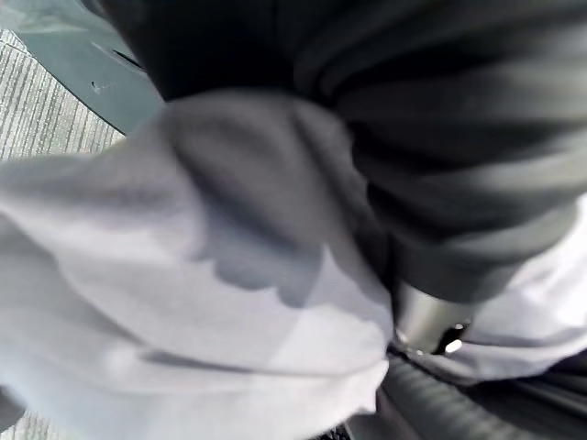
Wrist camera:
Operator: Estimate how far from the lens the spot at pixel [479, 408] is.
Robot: Approximately 3.9 in
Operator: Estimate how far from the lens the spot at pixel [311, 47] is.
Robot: Approximately 2.6 in
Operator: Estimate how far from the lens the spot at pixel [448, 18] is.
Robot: Approximately 2.0 in
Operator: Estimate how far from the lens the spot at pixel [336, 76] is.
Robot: Approximately 2.8 in
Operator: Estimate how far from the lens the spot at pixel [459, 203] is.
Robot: Approximately 2.8 in
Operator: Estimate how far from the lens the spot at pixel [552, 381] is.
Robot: Approximately 3.7 in
